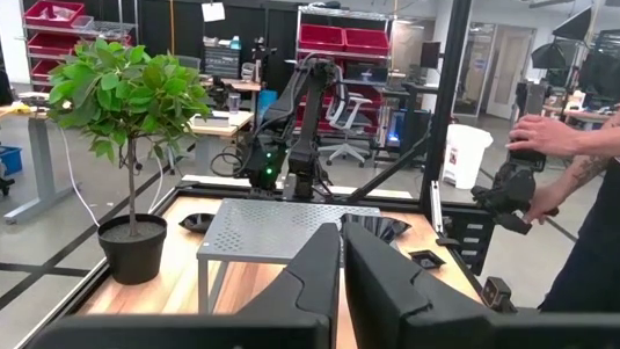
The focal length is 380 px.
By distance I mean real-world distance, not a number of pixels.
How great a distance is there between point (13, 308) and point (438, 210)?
1.973 meters

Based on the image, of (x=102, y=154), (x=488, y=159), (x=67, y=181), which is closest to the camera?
(x=102, y=154)

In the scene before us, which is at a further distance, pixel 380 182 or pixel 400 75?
pixel 400 75

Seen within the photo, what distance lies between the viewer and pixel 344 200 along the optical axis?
43.66 inches

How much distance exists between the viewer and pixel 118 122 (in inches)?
21.87

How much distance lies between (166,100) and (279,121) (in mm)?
355

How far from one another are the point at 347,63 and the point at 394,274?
4.644m

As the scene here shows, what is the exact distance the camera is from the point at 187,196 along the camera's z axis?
1.086m

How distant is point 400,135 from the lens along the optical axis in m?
4.368

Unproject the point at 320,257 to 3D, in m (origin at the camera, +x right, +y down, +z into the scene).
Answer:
(0.002, 0.018, 0.081)

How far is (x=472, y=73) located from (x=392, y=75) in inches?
53.55

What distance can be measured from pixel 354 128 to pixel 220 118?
2.321 m

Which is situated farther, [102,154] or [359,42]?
[359,42]

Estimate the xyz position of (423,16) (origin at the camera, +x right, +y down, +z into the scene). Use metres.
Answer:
(1.405, -1.953, 4.646)

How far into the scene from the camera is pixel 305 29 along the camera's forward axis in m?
4.430

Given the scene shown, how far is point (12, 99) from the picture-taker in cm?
229.2

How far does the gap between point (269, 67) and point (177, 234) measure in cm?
402.0

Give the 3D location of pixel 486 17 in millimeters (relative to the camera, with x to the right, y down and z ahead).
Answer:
(2336, -2077, 4965)

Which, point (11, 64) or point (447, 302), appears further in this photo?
point (11, 64)

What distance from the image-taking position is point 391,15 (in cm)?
447.7

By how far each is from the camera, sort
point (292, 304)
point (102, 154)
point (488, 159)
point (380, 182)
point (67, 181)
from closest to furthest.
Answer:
point (292, 304), point (102, 154), point (380, 182), point (67, 181), point (488, 159)

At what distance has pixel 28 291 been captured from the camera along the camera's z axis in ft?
6.128

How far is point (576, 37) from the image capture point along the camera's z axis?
4729mm
